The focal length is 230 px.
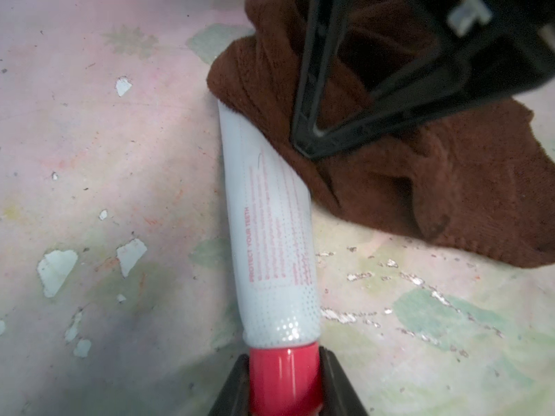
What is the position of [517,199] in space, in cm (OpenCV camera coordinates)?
(11.6, -0.4, 10.8)

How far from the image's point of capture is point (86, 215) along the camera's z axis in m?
0.118

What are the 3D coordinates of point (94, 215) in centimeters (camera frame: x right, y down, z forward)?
(-9.0, 0.3, 11.8)

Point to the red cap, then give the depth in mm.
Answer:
(285,374), 70 mm

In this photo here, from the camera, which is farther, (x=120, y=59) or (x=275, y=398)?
(x=120, y=59)

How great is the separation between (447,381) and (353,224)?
2.79 inches

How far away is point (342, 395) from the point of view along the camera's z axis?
0.058 meters

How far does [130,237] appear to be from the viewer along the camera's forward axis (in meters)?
0.114

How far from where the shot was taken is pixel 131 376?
0.313 ft

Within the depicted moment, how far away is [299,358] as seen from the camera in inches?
2.86

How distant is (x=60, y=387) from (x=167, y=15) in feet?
0.627

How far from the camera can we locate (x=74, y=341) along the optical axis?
10.0 cm

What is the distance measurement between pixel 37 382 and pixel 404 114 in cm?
17.2

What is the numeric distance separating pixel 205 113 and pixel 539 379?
0.192 m

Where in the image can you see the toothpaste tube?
(272, 223)

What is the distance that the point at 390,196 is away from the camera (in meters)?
0.108

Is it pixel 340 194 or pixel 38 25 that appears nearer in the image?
pixel 340 194

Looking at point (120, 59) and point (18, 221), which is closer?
point (18, 221)

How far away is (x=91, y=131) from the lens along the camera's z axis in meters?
0.132
